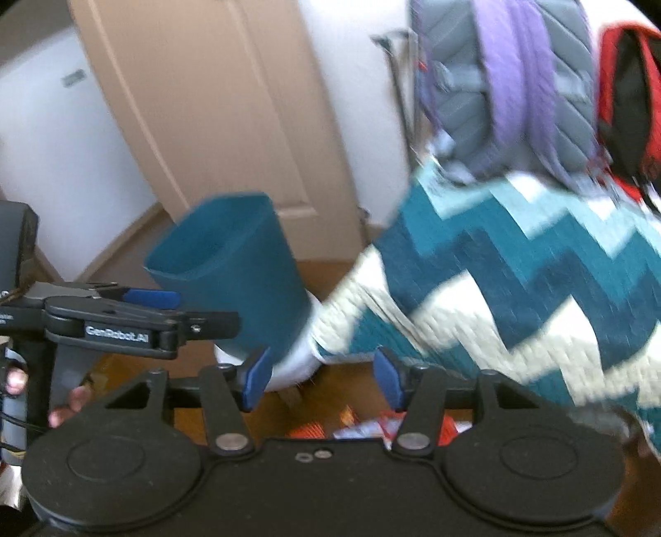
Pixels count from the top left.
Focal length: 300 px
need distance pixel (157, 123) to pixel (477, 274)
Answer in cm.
103.9 cm.
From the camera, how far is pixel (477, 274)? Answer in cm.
36.5 cm.
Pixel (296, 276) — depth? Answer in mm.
611 mm.
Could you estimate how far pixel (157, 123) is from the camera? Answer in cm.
83.5 cm.
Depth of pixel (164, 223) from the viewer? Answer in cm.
189.7 cm.
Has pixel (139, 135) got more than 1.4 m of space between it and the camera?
No.
